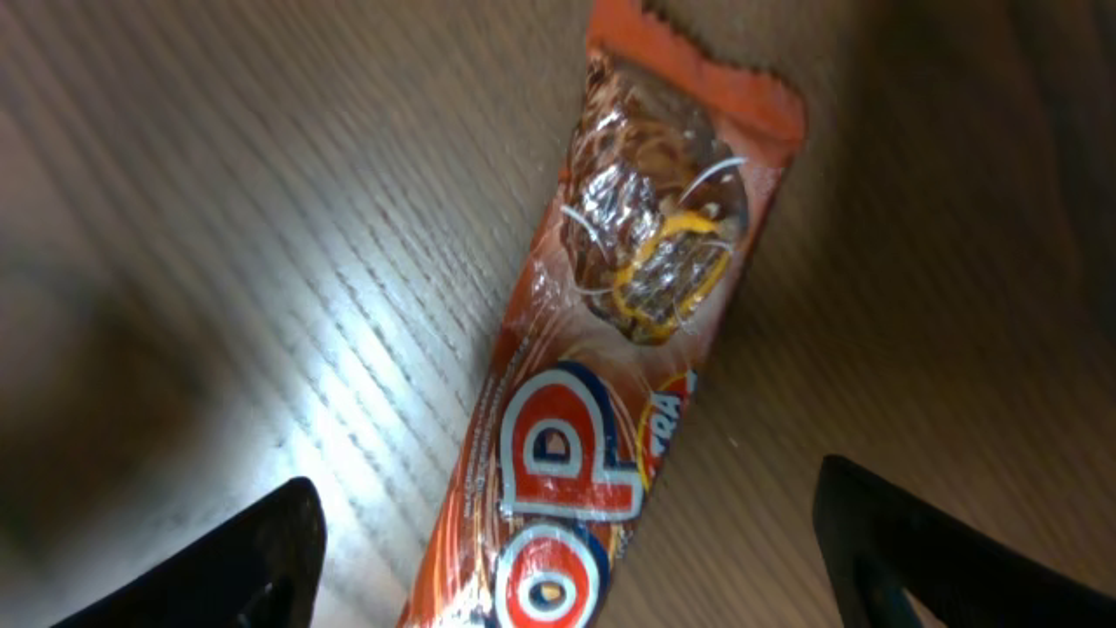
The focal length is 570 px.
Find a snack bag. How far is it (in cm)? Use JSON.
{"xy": [691, 124], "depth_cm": 11.0}
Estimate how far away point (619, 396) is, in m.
0.116
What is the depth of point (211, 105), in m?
0.132
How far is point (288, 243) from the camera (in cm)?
13.7
